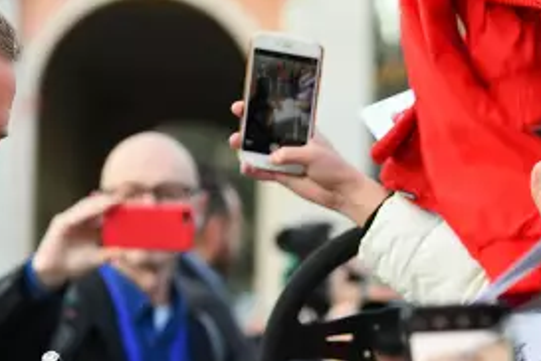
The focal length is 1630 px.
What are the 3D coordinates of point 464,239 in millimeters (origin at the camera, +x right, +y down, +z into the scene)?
(256, 77, 2168)

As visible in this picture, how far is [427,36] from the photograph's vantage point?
2.21 metres

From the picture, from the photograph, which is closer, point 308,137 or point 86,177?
point 308,137

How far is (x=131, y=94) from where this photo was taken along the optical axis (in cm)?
2245

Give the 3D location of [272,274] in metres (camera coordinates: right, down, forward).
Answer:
(0.02, 0.90, 15.50)

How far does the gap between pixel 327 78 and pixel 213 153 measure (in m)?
11.8

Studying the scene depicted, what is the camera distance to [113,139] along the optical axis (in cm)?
2267

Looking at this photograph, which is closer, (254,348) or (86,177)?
(254,348)

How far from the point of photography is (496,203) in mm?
2130

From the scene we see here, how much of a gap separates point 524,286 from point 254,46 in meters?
0.74

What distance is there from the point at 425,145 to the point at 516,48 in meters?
0.18

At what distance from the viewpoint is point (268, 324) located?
2.77m

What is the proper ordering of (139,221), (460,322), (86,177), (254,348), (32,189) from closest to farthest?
(460,322) → (139,221) → (254,348) → (32,189) → (86,177)

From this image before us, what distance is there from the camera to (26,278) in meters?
4.32

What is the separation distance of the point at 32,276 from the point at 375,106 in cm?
196

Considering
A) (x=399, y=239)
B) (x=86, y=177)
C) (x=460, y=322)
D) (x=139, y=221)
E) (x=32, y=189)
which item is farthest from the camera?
(x=86, y=177)

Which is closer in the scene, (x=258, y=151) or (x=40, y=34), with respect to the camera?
(x=258, y=151)

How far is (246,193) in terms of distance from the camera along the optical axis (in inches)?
857

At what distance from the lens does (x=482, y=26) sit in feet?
7.29

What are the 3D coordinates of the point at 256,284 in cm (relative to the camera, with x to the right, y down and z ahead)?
(-14, 104, 1627)

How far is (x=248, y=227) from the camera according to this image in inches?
890

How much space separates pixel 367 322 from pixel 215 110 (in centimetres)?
2032

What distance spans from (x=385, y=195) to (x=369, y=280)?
4.05 m
